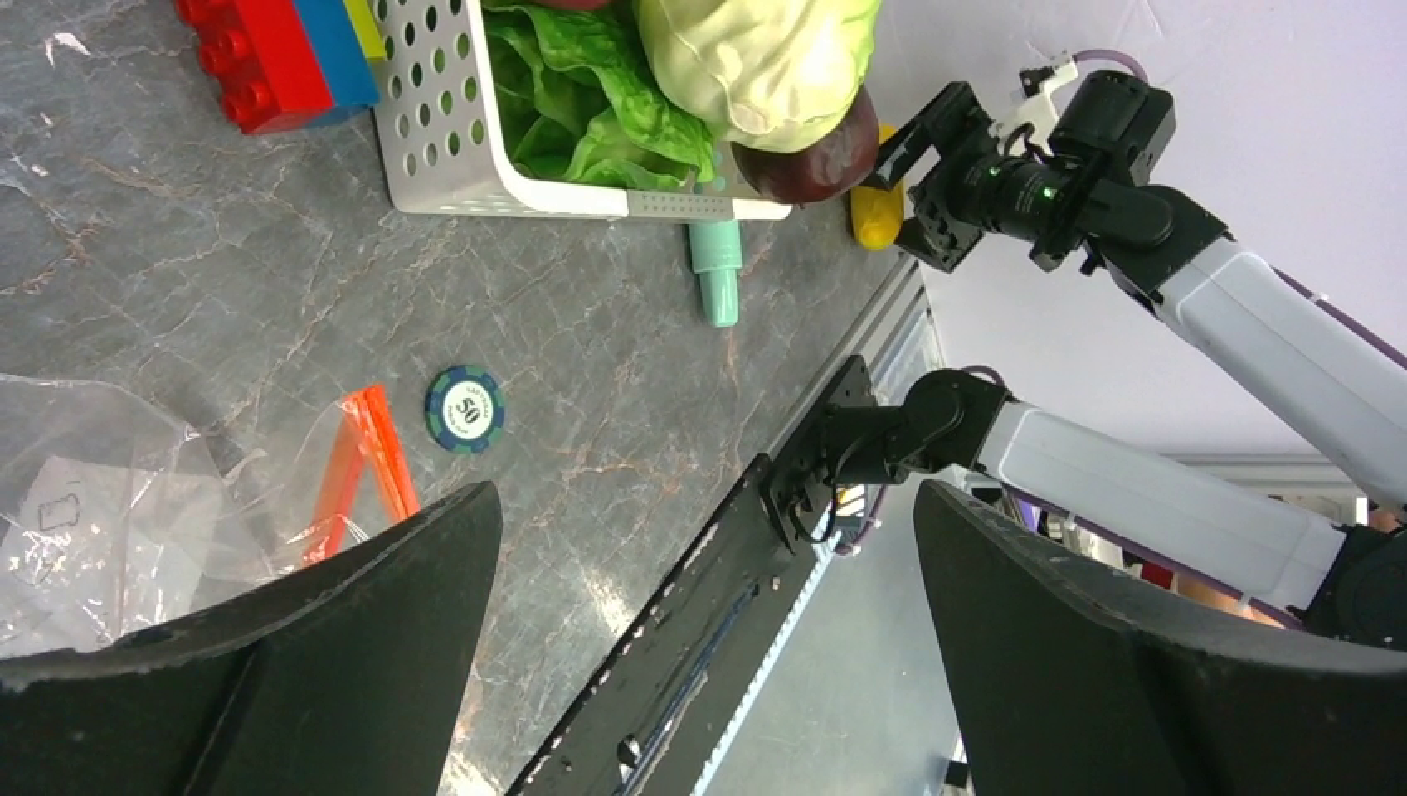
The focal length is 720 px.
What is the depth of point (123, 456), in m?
0.22
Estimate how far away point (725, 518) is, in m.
0.48
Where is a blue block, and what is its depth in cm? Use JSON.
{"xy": [329, 32], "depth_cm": 25.1}
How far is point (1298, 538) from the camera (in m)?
0.40
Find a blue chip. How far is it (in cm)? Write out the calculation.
Position in the image: (462, 398)
Edge pixels: (465, 367), (465, 451)
Apparent size = 451 - 367 = 84 px
Real size: about 3.8 cm
Depth = focal length * real size / apparent size = 720 * 3.8 / 84 = 32.6 cm
